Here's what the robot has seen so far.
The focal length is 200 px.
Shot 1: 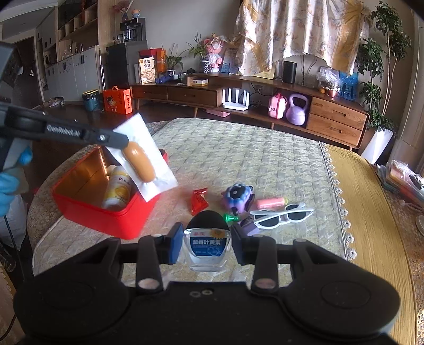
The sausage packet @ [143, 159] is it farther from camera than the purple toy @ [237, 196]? Nope
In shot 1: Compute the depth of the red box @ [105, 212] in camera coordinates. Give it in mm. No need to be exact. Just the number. 255
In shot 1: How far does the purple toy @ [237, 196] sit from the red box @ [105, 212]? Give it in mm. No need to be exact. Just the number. 203
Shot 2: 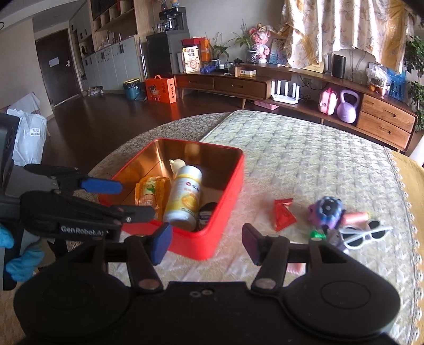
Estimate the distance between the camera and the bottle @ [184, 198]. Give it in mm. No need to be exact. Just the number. 268
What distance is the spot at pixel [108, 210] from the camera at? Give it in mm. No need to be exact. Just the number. 151
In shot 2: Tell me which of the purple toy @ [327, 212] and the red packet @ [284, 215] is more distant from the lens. red packet
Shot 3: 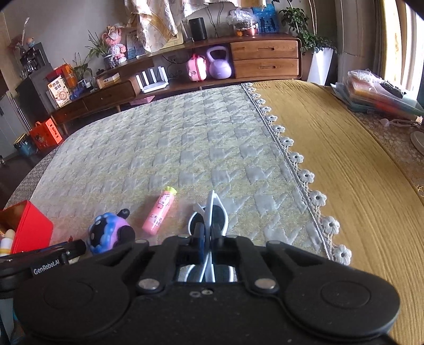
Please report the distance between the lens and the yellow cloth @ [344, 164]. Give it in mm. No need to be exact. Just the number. 218
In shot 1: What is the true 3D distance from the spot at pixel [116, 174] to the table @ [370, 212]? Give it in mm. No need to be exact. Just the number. 548
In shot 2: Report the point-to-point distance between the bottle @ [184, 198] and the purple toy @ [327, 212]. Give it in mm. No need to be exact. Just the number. 200
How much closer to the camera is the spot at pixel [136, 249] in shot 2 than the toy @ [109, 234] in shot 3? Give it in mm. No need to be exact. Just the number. 85
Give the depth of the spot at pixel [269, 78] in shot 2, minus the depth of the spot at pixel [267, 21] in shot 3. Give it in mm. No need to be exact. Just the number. 411
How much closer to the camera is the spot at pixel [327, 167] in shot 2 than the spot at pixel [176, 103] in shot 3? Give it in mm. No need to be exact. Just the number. 58
